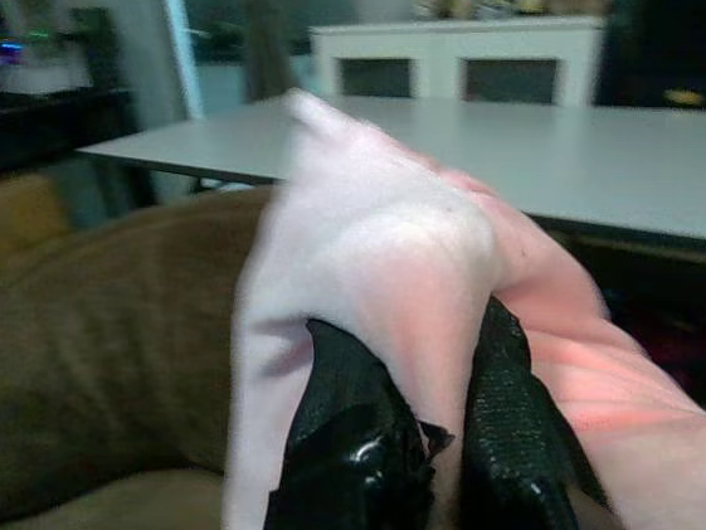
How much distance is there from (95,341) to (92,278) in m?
0.078

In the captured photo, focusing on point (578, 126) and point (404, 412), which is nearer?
point (404, 412)

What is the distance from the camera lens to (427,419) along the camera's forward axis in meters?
0.061

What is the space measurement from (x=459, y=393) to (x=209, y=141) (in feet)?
3.219

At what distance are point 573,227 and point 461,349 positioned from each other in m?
0.534

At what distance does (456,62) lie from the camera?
1.134m

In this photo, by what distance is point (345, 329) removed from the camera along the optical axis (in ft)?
0.229

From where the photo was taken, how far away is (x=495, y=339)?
0.222ft

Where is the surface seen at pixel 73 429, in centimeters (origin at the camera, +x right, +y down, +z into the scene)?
(-34.9, 20.6, 65.2)

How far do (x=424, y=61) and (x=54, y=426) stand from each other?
1.006 meters

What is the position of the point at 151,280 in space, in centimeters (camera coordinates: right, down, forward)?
(-25.3, 1.9, 65.4)

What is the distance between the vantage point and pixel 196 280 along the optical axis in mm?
640

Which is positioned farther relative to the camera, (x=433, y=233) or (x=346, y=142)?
(x=346, y=142)

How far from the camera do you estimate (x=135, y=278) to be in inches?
25.78

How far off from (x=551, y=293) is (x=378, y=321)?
0.274 feet

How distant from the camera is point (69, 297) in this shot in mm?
643

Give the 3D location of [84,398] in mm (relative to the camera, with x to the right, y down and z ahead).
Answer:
(-334, 167, 649)

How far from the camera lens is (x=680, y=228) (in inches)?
20.14

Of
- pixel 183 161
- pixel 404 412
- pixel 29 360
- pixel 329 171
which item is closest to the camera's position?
pixel 404 412

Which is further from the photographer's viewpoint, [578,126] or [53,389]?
[578,126]

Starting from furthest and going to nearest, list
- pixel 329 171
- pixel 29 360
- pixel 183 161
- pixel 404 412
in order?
1. pixel 183 161
2. pixel 29 360
3. pixel 329 171
4. pixel 404 412

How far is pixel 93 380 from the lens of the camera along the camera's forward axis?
0.649m
